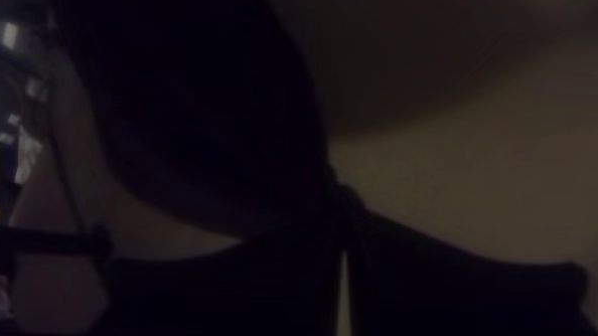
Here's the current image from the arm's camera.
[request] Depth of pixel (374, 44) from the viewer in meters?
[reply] 0.311
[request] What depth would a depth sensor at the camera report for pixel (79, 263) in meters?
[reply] 0.410
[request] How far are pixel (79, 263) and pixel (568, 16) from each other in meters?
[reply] 0.672
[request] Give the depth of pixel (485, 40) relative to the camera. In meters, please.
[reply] 0.272
